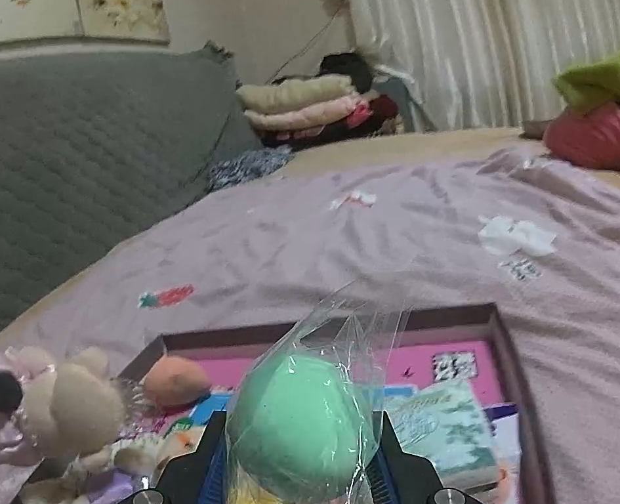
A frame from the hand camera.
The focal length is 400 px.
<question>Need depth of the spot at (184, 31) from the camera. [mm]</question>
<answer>around 1784 mm</answer>
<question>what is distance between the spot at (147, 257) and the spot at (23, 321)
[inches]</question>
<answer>around 9.6 in</answer>
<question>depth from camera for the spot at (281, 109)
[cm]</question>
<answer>around 176.9 cm</answer>
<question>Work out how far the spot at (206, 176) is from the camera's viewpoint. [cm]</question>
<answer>around 133.8 cm</answer>
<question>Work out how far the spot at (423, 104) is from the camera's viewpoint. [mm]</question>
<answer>around 2496 mm</answer>
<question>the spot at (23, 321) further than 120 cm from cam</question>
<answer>no</answer>
